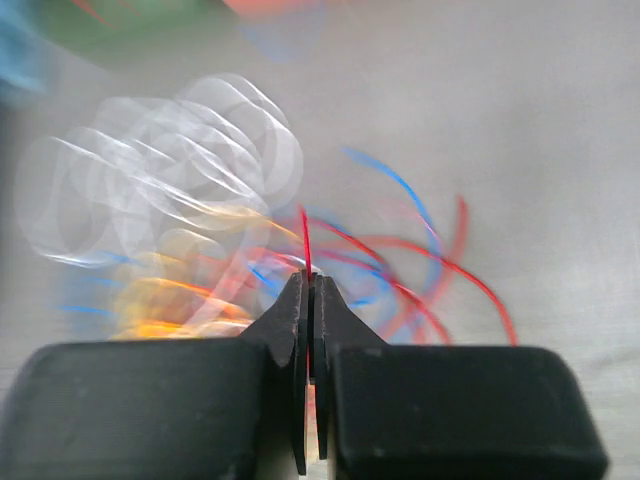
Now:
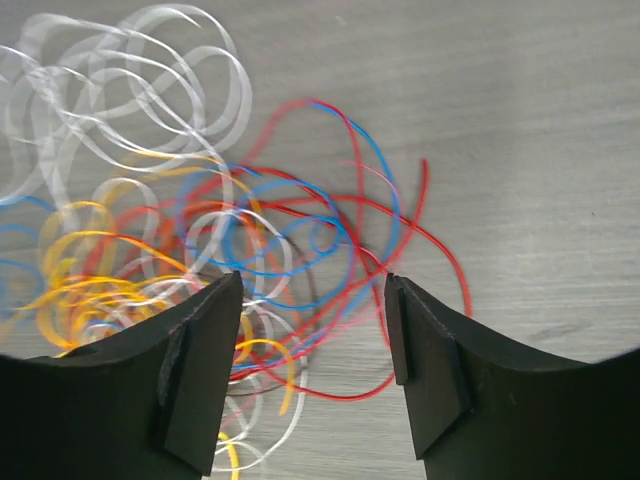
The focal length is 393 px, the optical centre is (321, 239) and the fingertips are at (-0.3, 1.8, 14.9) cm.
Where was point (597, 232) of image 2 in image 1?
out of view
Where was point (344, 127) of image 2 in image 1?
[381, 174]
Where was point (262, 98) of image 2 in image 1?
[308, 155]
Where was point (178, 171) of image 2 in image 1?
[235, 224]
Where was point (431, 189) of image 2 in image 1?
[468, 226]
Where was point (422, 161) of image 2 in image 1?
[458, 199]
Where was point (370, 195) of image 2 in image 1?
[408, 237]
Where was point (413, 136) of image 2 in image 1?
[446, 176]
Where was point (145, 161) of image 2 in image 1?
[203, 215]
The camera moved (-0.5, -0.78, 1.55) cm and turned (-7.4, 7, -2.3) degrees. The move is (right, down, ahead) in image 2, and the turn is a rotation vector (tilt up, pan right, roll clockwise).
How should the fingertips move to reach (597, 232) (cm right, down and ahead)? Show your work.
Match in image 1: out of view, so can't triangulate
Depth ≈ 24.7 cm
Right of the camera ≈ 17.6 cm
Down from the camera ≈ -0.4 cm
Offset = (right, down, depth) - fingertips = (17.6, -0.4, 24.7) - (-0.3, 1.8, 14.9) = (17.9, -2.2, 9.8) cm
Between the fingers? no
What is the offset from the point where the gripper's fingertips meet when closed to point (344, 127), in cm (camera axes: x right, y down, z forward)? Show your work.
Match in image 1: (381, 174)
Lens distortion: small
With the camera's turn undone = (381, 174) rotated by (7.4, -7, 2.3) degrees = (337, 123)
Parallax in x = 337 - 344 = -7 px, too small to triangulate
Depth ≈ 27.5 cm
Right of the camera = (x - centre x) × depth / focal length = (344 - 321) × 27.5 / 393 = 1.6 cm
Down from the camera = (y - centre y) × depth / focal length = (127 - 239) × 27.5 / 393 = -7.8 cm
Offset = (right, down, depth) - fingertips = (1.6, -7.8, 27.5) - (-0.3, 1.8, 14.9) = (1.9, -9.6, 12.6) cm
Between the fingers? no
